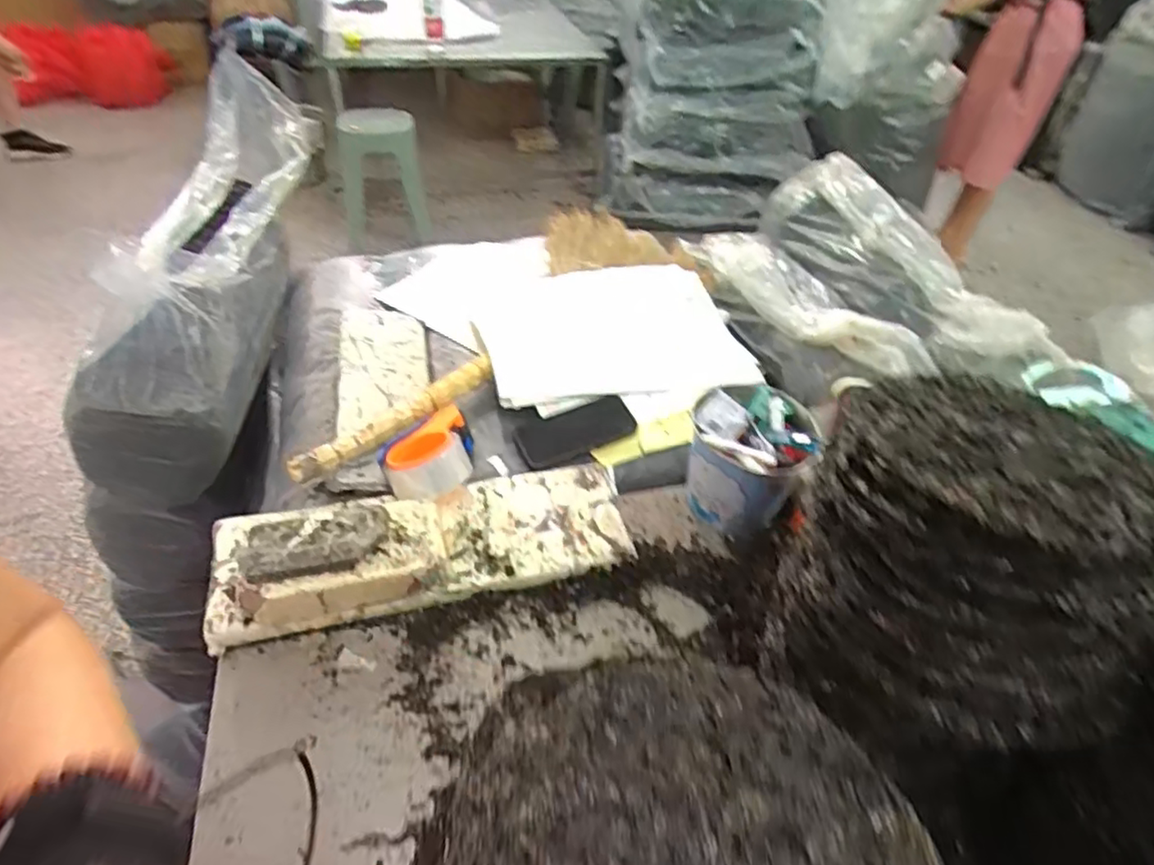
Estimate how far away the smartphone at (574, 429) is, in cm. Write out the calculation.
Opposite edges: (516, 450), (633, 416)
Real span parallel to the image plane ≈ 16.9 cm
Apparent span = √((633 − 516)² + (450 − 416)²) = 122 px
Focal length ≈ 650 px
Depth = focal length × real span / apparent span = 650 × 16.9 / 122 = 90.0 cm
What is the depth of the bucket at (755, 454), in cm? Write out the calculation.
Opposite edges: (749, 384), (749, 539)
Real span parallel to the image plane ≈ 20.0 cm
Apparent span = 539 − 384 = 155 px
Depth = focal length × real span / apparent span = 650 × 20.0 / 155 = 83.9 cm
